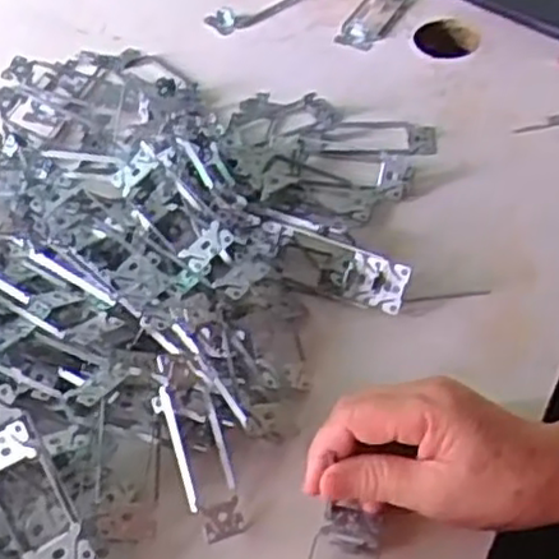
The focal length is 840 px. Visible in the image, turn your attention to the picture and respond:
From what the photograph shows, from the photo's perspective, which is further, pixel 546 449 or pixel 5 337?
pixel 5 337

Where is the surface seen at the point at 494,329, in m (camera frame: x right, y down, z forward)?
(0.137, 0.032, 0.543)

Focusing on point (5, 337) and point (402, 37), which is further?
point (402, 37)

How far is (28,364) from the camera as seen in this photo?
511mm

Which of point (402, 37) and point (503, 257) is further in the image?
point (402, 37)

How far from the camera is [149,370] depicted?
48.9cm

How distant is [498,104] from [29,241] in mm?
380

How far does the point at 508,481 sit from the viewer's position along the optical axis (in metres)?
0.418

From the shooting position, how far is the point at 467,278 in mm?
566

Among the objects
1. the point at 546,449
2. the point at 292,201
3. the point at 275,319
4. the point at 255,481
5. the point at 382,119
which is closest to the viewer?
the point at 546,449

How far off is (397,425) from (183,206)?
0.771ft

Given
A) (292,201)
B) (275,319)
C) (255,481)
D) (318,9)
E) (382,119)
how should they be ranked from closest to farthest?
(255,481) < (275,319) < (292,201) < (382,119) < (318,9)

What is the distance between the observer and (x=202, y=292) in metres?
0.529

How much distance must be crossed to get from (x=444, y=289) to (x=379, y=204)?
0.277 ft

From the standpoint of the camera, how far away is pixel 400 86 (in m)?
0.693

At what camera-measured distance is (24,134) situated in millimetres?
667

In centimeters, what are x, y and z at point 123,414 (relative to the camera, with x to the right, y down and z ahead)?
(-9.2, 7.9, 48.7)

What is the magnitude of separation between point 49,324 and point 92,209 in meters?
0.098

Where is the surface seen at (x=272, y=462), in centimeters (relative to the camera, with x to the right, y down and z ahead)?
(-0.4, 10.7, 49.0)

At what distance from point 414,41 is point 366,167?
151mm

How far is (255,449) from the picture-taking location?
49.1 cm

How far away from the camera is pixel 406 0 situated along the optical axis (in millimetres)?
749

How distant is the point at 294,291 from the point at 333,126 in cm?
16.4
